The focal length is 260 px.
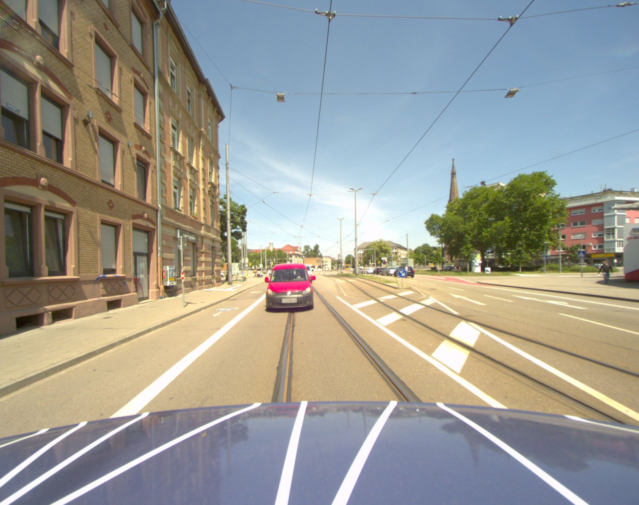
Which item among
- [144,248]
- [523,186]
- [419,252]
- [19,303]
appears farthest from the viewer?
[419,252]

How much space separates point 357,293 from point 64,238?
1310 centimetres

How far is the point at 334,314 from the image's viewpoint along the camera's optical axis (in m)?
9.25

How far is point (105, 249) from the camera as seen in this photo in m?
9.43

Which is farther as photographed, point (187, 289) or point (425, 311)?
point (187, 289)

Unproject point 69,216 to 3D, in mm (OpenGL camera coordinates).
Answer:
(-7671, 1096, -7741)

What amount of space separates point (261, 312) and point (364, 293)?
301 inches

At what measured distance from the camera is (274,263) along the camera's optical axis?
177 feet

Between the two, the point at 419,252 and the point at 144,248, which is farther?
the point at 419,252

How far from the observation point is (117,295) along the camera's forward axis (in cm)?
966

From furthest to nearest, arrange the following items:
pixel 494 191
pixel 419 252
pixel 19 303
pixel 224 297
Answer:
1. pixel 419 252
2. pixel 494 191
3. pixel 224 297
4. pixel 19 303

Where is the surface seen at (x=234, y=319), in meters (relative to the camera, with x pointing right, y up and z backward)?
(-2.94, -2.32, -8.80)

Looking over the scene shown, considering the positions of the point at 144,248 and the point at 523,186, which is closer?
the point at 144,248

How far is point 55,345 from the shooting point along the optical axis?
5.43m

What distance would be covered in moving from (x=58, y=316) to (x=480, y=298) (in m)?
16.4

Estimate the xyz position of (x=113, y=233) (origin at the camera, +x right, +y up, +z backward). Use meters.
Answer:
(-8.05, 0.72, -9.89)

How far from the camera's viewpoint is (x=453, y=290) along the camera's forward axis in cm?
1785

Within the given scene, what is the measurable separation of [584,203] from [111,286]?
91.0 meters

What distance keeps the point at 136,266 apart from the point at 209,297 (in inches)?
177

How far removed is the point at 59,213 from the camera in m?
7.40

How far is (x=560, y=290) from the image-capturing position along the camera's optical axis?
16.0 metres

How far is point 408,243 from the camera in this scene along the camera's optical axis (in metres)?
72.3

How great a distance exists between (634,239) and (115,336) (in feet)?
113
